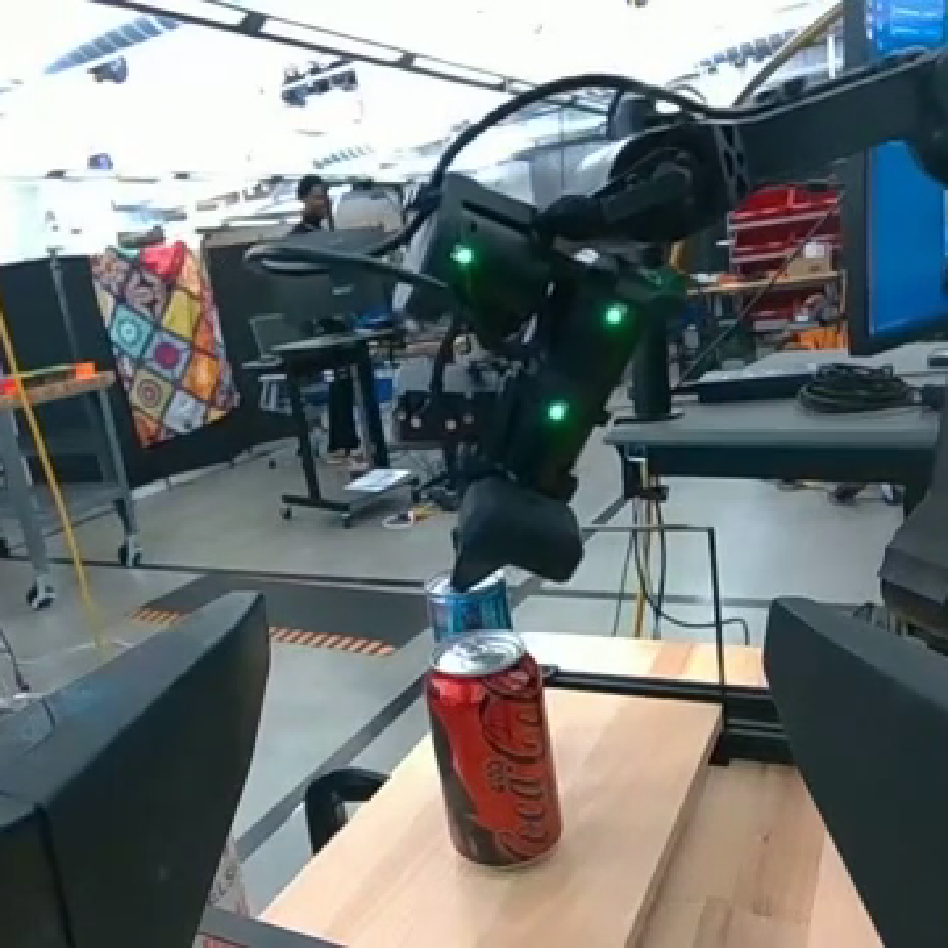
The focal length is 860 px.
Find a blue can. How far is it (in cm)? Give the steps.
Pixel: (472, 609)
Endpoints: (428, 610), (505, 597)
Span in pixels = √((505 − 428)² + (610 − 597)²) = 78 px
True span ≈ 5.0 cm
Distance = focal length × true span / span in pixels = 860 × 5.0 / 78 = 55.1 cm
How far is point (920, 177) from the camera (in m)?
0.84
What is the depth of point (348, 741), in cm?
240.0
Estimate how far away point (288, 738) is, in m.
2.48
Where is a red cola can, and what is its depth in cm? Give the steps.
Pixel: (483, 685)
Endpoints: (476, 632), (509, 864)
Span in pixels = √((509 − 476)² + (864 − 632)²) = 234 px
True span ≈ 13.0 cm
Distance = focal length × true span / span in pixels = 860 × 13.0 / 234 = 47.8 cm
